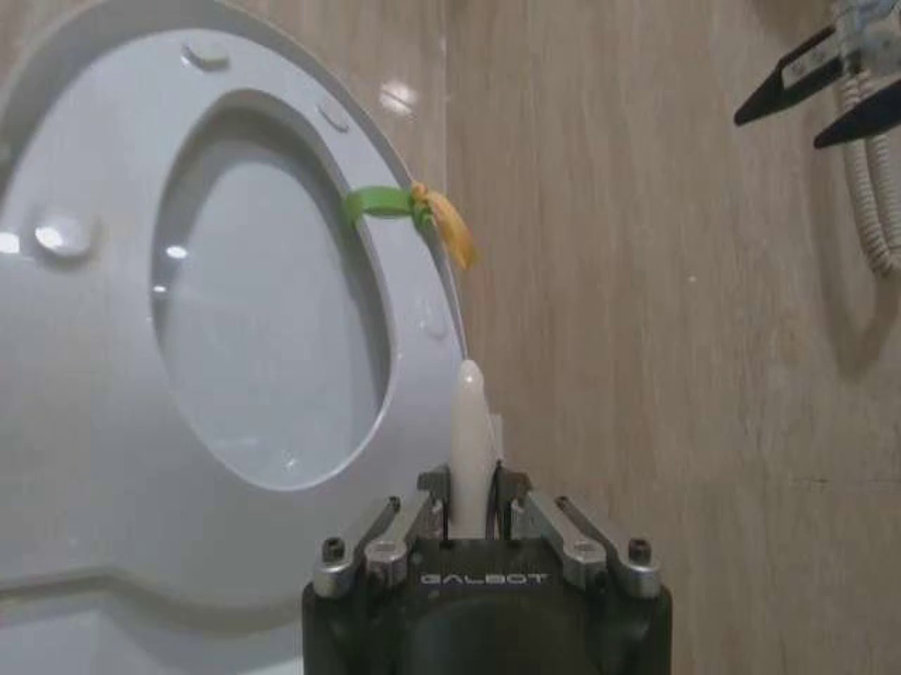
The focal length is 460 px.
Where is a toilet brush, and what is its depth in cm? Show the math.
Position in the image: (470, 435)
Edges: (451, 449), (497, 450)
Span in the image = sqrt((497 - 451)^2 + (450 - 449)^2) = 46 px
Physical span ≈ 2.1 cm
Depth = focal length * physical span / span in the image = 460 * 2.1 / 46 = 21.0 cm
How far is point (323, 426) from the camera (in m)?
0.438
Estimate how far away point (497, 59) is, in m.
0.945
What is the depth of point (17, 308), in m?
0.250
